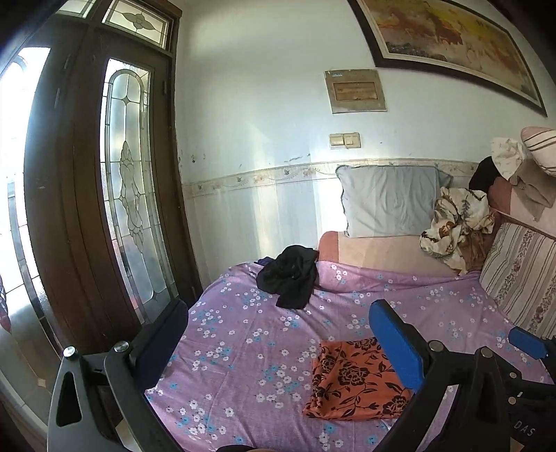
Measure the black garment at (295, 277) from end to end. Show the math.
True span ≈ 26.3 cm
Endpoints: (264, 266), (314, 284)
Span in pixels = √((314 - 264)² + (284 - 266)²) = 53 px
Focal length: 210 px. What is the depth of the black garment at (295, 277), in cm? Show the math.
Depth = focal length × true span / span in pixels = 210 × 26.3 / 53 = 104.2 cm
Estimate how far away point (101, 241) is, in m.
0.727
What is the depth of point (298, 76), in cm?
100.6
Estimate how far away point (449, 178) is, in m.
0.887
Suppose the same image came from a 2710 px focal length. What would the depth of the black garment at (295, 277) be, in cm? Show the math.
Depth = focal length × true span / span in pixels = 2710 × 26.3 / 53 = 1344.8 cm
